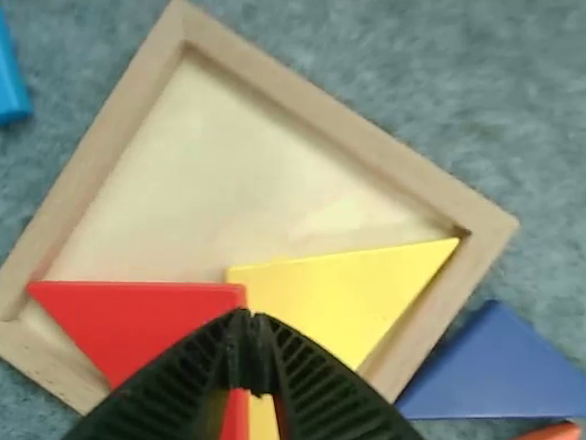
The estimated depth of the tray near <82, 168> from the camera is 152 mm.
The 3D distance between the spot at pixel <365, 395> and the tray near <82, 168> comes to 108 mm.
Of the spot at pixel <259, 105> and the spot at pixel <365, 395>, the more distant from the viewpoint is the spot at pixel <259, 105>.
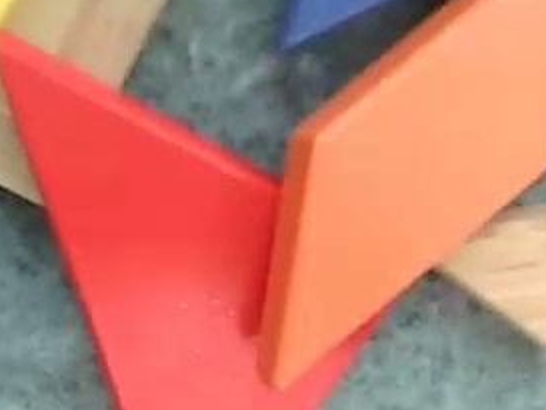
The estimated depth of the spot at pixel <181, 213> from the camera is 123 mm.
The 3D distance between the orange parallelogram near <425, 161> and the red triangle near <169, 323> comes to 42 mm.
